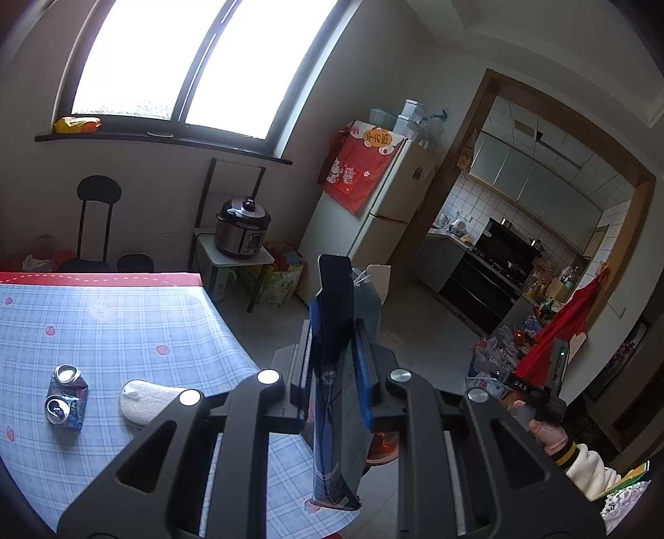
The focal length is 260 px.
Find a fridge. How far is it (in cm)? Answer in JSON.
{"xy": [367, 236], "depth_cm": 155.9}
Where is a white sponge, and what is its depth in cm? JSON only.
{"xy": [144, 399], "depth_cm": 27.8}
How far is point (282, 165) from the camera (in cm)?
155.2
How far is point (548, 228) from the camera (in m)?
2.369
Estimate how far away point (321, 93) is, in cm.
138.2
